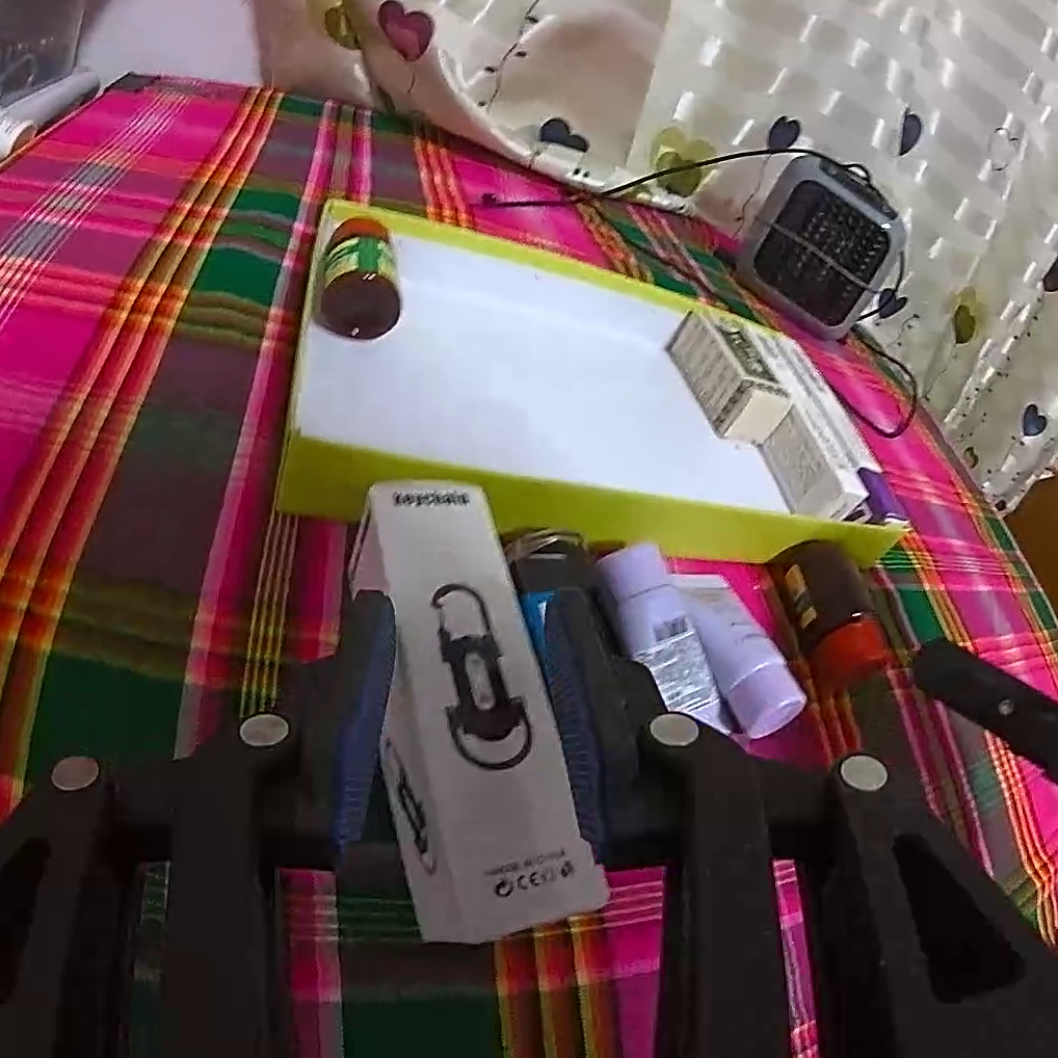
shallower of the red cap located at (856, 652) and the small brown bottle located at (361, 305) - The red cap.
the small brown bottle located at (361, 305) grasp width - 3.1 cm.
